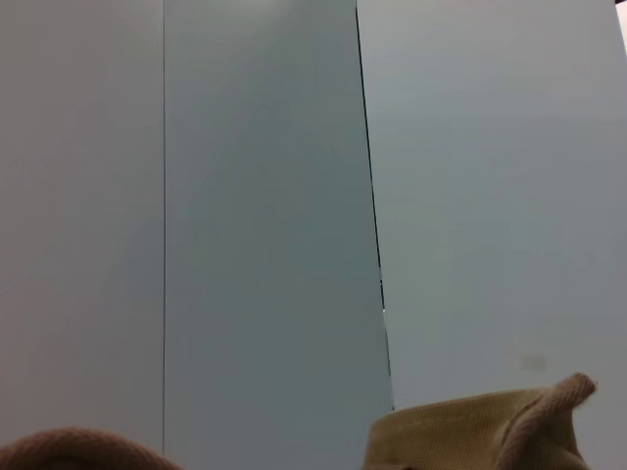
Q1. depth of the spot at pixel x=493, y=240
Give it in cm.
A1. 74.2

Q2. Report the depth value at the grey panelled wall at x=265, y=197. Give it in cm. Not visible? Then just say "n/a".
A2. 69.1

